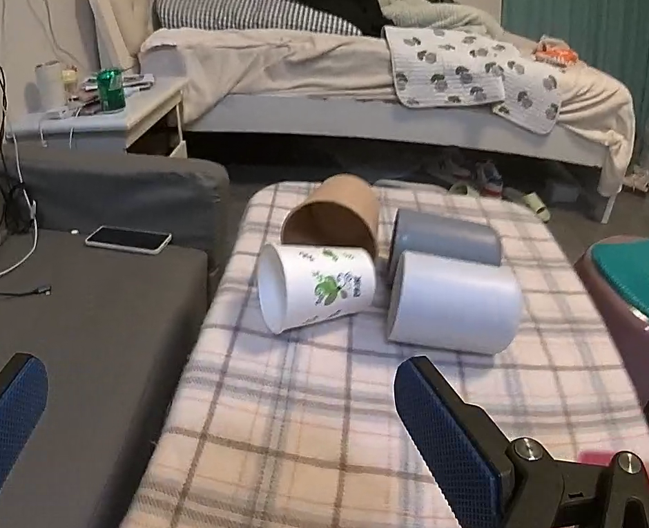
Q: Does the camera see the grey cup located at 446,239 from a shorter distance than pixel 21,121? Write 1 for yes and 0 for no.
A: 1
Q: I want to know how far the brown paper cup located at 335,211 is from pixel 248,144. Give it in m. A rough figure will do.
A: Around 1.50 metres
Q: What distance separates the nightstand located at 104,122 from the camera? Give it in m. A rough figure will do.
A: Around 0.87 metres
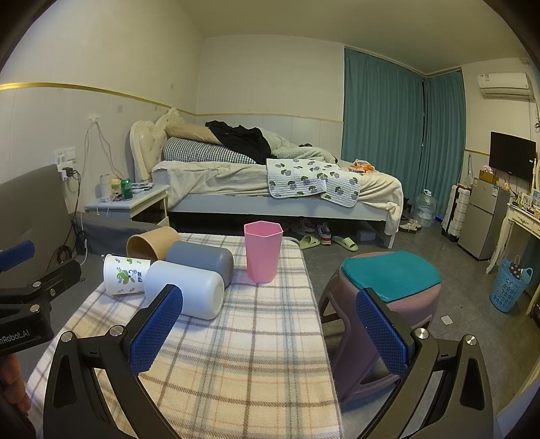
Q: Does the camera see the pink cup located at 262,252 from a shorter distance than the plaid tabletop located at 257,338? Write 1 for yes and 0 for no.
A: 0
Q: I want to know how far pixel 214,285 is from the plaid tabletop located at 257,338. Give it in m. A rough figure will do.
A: Around 0.09 metres
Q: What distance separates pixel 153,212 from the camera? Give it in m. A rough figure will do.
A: Around 1.25 metres
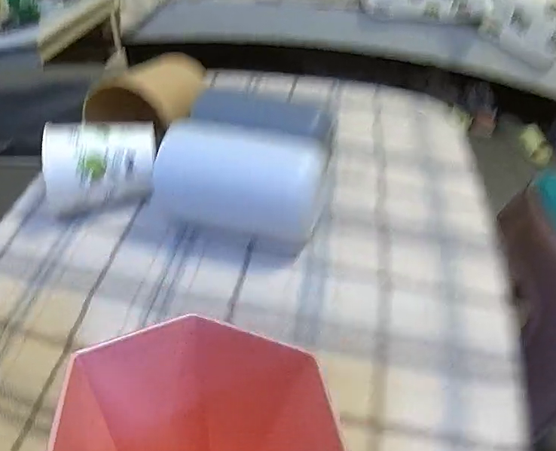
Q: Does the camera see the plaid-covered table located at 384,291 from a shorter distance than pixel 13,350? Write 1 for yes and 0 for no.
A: 0
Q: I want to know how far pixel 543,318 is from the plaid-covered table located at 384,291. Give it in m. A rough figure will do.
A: Around 0.28 metres
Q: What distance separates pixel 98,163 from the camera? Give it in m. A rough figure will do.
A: Around 0.32 metres
